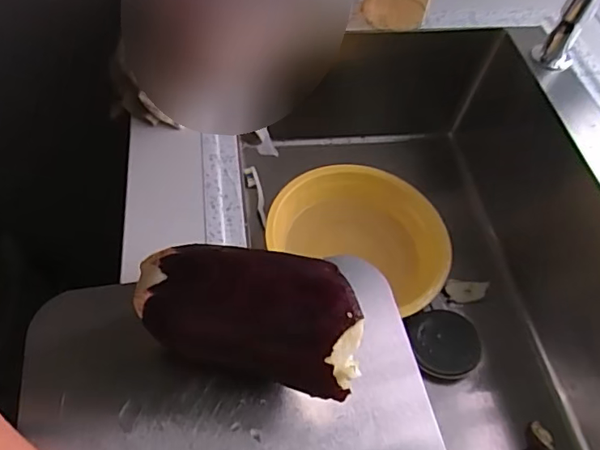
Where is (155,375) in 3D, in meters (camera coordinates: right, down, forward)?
(-0.124, 0.130, 0.439)

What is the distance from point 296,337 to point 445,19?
1.641ft

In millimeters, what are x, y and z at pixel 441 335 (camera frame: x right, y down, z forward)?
(160, 125, 614)

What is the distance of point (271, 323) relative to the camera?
344mm

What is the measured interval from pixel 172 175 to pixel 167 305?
0.767 feet

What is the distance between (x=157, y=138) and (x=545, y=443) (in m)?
0.517

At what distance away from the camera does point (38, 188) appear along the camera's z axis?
94.5cm

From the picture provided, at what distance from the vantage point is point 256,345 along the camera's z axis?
1.141 feet

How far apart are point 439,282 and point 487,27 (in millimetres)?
335

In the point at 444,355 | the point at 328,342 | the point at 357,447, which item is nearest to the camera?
the point at 328,342

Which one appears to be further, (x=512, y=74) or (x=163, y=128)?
(x=512, y=74)

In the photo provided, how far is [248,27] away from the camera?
0.655 metres

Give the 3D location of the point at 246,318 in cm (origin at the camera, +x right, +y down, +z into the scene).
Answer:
(-3.6, 6.2, 34.5)

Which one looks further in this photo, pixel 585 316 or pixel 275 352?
pixel 585 316

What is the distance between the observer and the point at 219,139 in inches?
20.44

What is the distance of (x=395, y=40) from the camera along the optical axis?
747mm

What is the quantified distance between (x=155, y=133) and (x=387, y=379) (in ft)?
1.081

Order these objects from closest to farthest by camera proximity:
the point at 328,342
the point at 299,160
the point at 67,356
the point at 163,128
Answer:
the point at 328,342, the point at 67,356, the point at 163,128, the point at 299,160

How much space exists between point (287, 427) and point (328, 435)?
0.030m

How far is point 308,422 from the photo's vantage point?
1.253 feet

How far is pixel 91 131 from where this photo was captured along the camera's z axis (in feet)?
2.906

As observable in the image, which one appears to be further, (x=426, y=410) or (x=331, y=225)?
(x=331, y=225)

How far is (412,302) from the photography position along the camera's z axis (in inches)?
23.04
